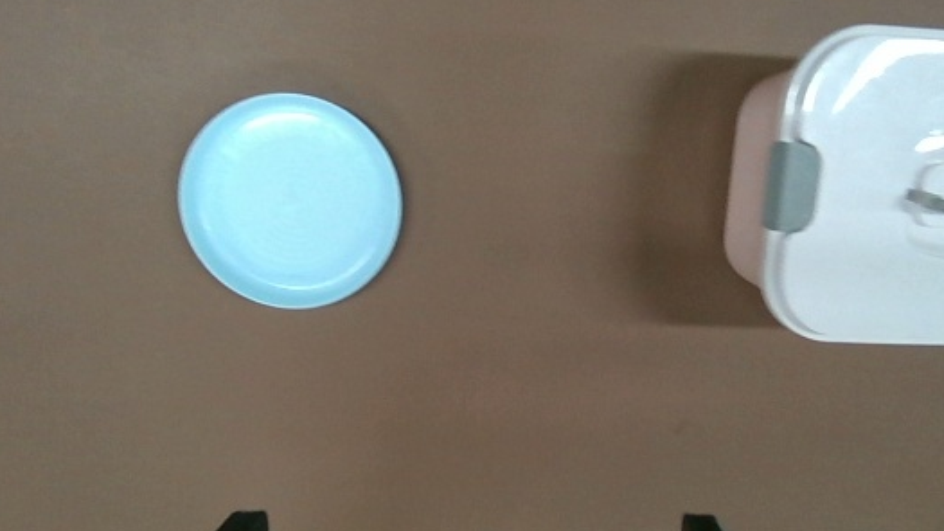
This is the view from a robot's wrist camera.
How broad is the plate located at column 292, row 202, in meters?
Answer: About 0.189 m, judging by the image.
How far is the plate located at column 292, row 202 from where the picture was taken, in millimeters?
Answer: Maybe 615 mm.
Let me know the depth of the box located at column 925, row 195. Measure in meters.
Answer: Close to 0.531 m.
